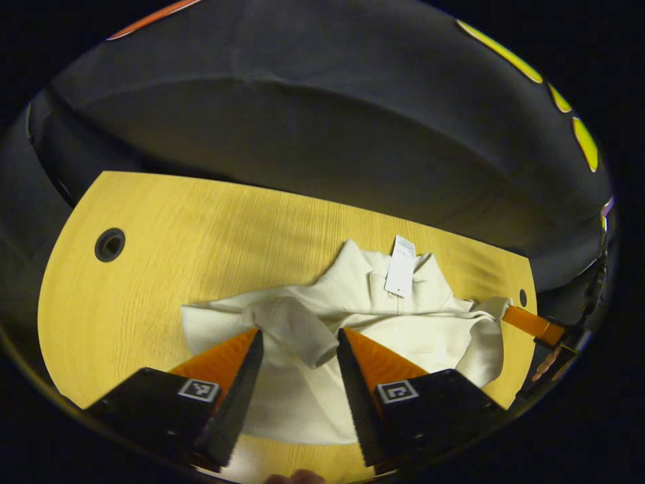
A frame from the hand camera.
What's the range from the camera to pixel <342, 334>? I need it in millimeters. Estimated at 139 mm.
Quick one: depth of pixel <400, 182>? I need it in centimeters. That's 22.4 cm.
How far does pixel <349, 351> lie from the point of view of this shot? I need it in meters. Around 0.114 m.
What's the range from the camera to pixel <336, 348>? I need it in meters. Pixel <336, 348> sits about 0.133 m away.
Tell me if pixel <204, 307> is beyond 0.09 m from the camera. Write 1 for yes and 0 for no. 1
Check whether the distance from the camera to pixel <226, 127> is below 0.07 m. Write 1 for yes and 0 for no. 0
